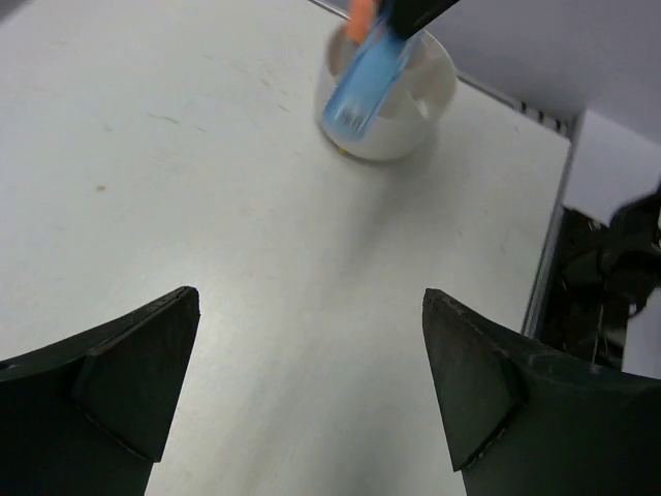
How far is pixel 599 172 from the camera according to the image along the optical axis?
0.567 m

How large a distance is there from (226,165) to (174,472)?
12.23 inches

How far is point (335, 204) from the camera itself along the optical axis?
18.52 inches

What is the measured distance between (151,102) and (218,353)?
29.9cm

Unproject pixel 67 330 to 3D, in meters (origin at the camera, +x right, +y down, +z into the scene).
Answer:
(-0.236, 0.072, 0.371)

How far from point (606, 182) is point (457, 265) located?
11.05 inches

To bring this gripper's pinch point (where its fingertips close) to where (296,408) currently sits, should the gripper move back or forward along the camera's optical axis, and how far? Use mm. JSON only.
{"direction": "forward", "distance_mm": 238}

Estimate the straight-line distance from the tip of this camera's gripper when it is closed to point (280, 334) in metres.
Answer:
0.270

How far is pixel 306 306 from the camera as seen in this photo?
1.388ft

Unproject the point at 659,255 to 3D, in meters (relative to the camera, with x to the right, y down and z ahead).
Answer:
(0.299, 0.003, 0.355)

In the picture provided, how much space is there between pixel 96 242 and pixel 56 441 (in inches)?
14.85

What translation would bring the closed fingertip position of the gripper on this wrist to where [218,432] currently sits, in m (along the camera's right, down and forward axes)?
(-0.090, 0.148, 0.218)

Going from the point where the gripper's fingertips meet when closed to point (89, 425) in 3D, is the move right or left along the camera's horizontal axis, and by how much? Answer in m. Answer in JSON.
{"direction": "left", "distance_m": 0.043}

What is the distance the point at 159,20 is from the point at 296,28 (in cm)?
17.7

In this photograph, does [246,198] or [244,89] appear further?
[244,89]

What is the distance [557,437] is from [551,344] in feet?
1.503

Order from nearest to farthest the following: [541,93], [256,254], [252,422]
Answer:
[252,422], [256,254], [541,93]

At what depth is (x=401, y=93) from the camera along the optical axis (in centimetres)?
42.7

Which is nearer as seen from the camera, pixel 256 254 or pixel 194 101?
pixel 256 254

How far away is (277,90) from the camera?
50.9 cm

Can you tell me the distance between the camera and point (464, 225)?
49.5 cm

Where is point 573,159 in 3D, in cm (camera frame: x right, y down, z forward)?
(35.3, -13.0, 56.5)

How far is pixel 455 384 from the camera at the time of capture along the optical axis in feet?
0.362

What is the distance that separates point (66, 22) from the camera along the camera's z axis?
48.3 centimetres

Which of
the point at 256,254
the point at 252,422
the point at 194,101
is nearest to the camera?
the point at 252,422

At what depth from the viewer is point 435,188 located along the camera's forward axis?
505mm
